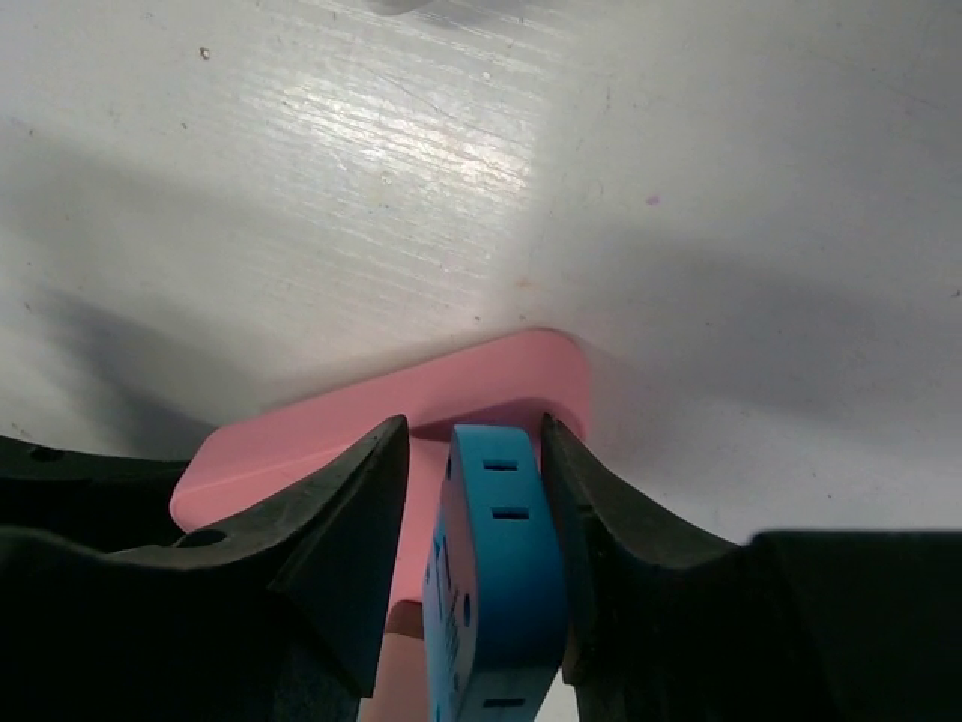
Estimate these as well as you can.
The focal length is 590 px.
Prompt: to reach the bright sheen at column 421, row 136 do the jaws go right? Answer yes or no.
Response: no

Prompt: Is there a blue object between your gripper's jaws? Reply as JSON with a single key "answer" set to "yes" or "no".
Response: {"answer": "yes"}

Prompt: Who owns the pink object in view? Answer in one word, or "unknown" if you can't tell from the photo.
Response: Unknown

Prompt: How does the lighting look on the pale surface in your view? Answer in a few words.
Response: Dim and uneven, with a glare patch

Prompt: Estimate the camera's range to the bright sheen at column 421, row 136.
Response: 148 millimetres

